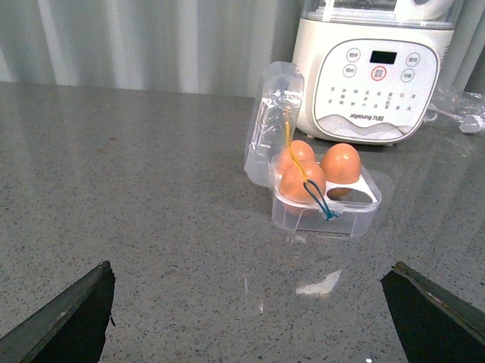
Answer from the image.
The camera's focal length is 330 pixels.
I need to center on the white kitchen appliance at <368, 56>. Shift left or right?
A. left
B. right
B
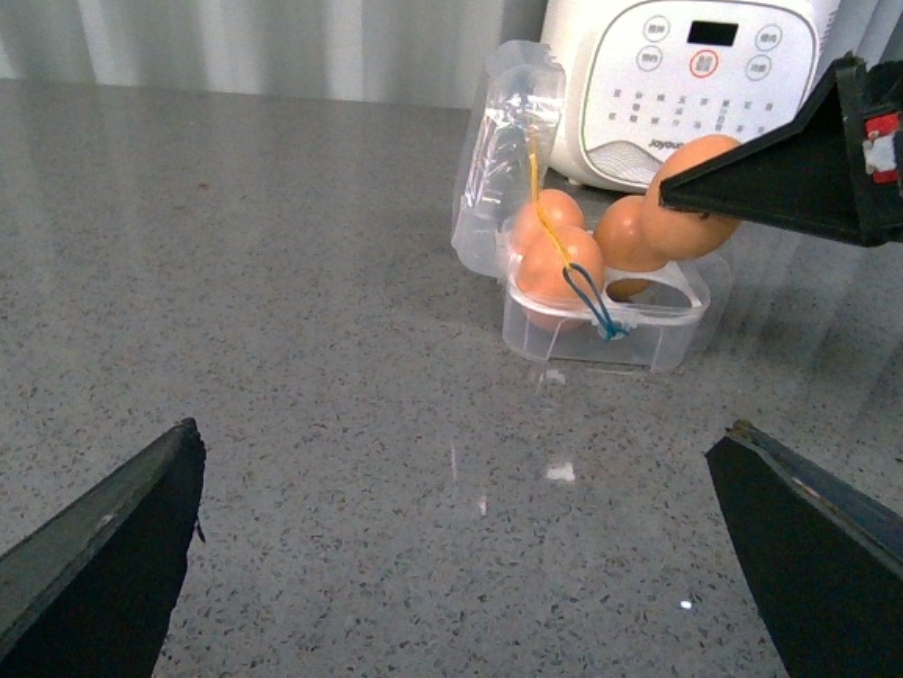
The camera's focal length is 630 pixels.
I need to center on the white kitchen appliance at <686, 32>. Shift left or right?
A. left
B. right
B
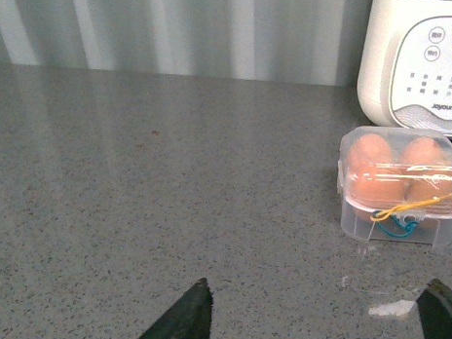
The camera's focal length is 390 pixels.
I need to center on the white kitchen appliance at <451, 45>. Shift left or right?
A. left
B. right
B
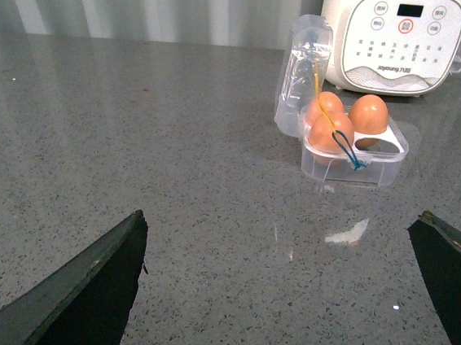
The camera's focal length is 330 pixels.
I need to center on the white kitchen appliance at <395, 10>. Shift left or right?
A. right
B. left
A
